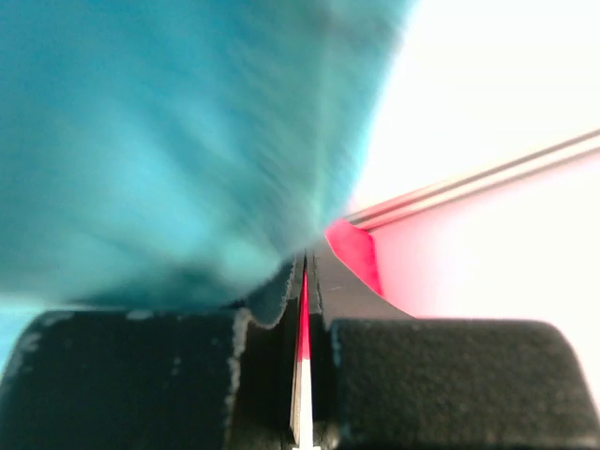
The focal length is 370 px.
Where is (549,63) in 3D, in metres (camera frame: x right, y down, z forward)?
(0.258, -0.173, 0.381)

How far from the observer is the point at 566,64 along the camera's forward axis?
382 millimetres

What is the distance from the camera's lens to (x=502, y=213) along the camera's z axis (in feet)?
1.74

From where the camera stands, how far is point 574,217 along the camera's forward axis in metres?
0.47

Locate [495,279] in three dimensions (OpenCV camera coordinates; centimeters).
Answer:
(27.4, 7.5, 52.2)

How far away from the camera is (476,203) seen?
55.4 centimetres

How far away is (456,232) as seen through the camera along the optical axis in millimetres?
563

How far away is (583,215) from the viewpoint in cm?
47.0

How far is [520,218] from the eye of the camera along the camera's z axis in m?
0.51

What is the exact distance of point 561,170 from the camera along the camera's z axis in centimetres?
49.1

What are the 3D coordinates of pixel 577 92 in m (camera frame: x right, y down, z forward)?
(0.314, -0.155, 0.415)

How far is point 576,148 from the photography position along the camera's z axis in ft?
1.55
